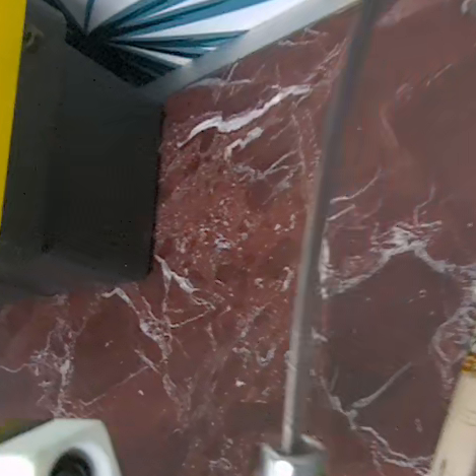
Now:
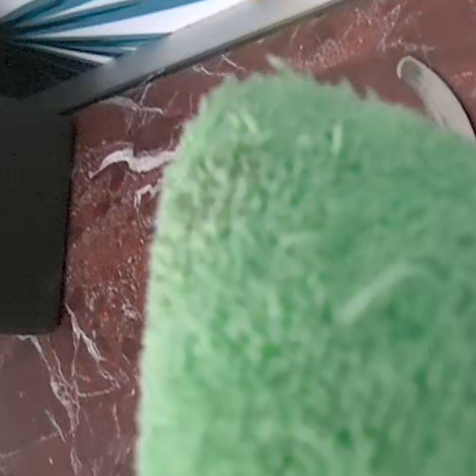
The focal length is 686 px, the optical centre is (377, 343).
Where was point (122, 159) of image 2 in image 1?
[211, 126]
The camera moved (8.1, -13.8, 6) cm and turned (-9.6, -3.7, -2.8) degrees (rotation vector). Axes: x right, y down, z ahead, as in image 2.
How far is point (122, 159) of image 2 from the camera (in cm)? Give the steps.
Match in image 1: (211, 126)
Lens distortion: small, but non-square pixels can throw off triangulation
Depth by eye ≈ 44.6 cm
